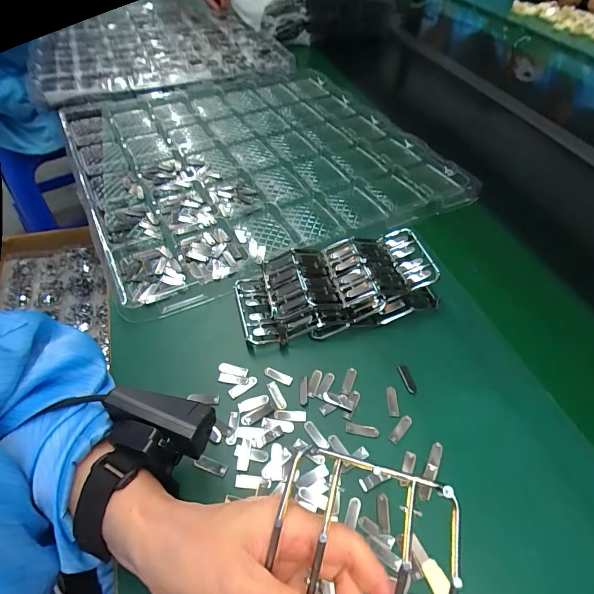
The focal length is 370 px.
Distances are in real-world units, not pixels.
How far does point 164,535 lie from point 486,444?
0.26 m

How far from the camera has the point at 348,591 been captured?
7.54 inches

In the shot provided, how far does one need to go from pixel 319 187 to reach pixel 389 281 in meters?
0.22

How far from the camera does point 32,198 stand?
1.24m

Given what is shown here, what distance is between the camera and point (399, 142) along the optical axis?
2.111 feet

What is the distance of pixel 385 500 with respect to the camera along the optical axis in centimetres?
28.7

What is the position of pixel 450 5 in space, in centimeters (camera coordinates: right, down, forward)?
(66.5, -126.5, 162.3)

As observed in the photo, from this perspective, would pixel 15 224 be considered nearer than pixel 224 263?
No

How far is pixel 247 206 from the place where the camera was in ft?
1.70

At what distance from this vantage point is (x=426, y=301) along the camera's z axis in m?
0.41

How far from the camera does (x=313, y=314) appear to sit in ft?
1.26

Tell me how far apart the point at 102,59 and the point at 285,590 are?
94.9 cm

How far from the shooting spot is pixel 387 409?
33.7cm

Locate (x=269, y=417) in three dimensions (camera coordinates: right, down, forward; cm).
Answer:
(-2.4, 10.6, 32.9)

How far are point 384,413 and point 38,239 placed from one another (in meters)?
1.05

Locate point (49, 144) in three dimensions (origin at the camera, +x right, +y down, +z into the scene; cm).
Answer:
(-70.7, -43.7, 106.9)

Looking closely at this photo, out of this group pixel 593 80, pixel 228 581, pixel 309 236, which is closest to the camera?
pixel 228 581

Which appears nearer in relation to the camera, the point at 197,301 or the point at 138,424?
the point at 138,424

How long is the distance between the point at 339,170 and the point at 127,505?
51.2cm

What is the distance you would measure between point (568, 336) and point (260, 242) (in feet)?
1.19

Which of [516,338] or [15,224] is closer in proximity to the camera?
[516,338]

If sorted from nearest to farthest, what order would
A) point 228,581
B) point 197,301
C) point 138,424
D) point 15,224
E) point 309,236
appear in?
point 228,581 < point 138,424 < point 197,301 < point 309,236 < point 15,224

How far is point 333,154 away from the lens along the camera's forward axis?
62.3 centimetres
